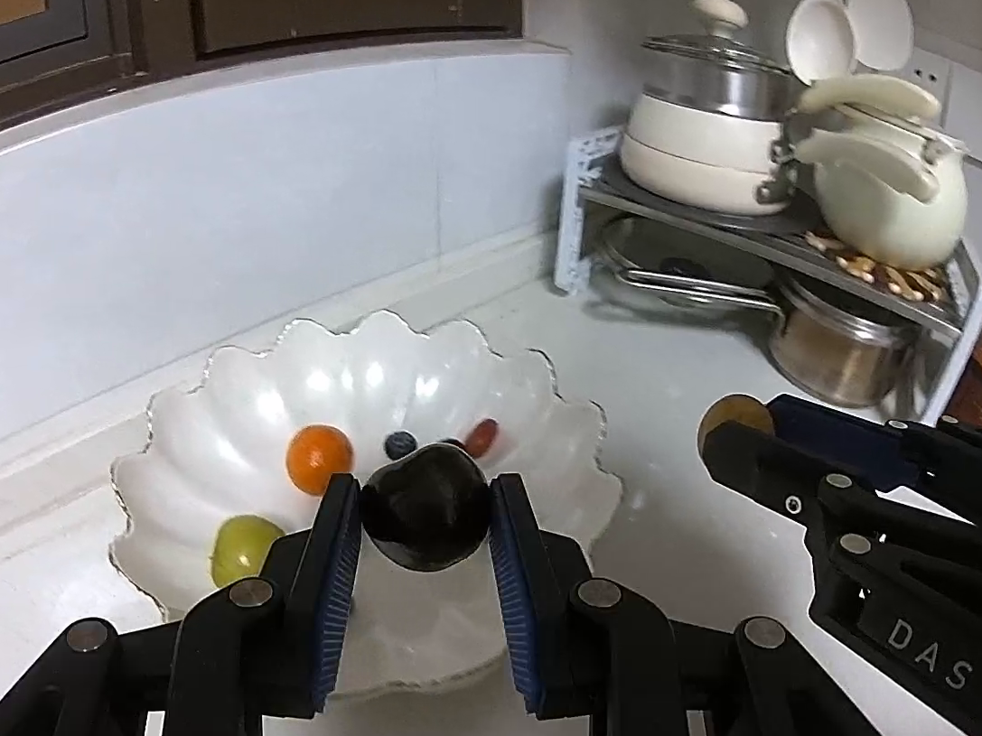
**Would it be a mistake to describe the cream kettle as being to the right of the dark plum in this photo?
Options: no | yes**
no

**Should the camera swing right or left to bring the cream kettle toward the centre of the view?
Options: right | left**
right

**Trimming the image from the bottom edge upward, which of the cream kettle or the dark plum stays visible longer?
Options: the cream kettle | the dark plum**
the cream kettle

